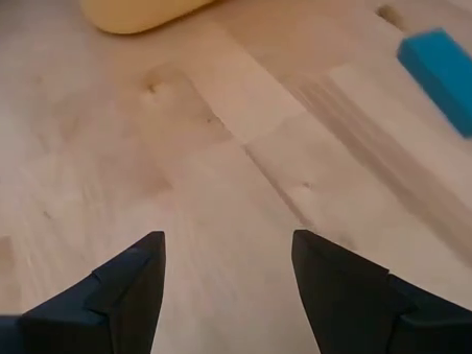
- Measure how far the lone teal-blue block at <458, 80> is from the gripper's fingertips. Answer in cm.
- roughly 16.6 cm
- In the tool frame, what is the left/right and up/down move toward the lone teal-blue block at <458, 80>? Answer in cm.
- right by 12.8 cm, up by 5.0 cm
